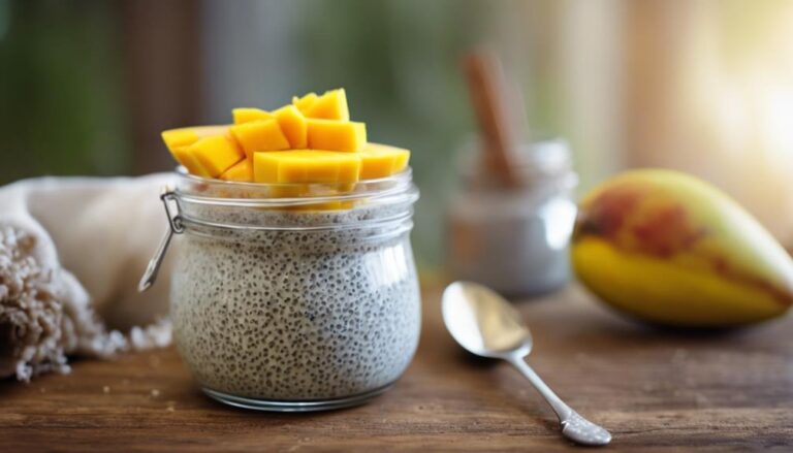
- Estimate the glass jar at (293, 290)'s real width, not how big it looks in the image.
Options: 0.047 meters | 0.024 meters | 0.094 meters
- 0.094 meters
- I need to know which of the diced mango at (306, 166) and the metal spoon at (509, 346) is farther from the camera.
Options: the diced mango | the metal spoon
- the metal spoon
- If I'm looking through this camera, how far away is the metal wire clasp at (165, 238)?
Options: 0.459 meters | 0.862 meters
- 0.459 meters
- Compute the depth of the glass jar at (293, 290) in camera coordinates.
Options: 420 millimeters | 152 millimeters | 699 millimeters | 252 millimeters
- 420 millimeters
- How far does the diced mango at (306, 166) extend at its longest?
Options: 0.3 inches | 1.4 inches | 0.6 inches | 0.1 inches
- 1.4 inches
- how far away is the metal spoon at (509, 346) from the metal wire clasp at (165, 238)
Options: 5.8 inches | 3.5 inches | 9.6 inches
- 5.8 inches
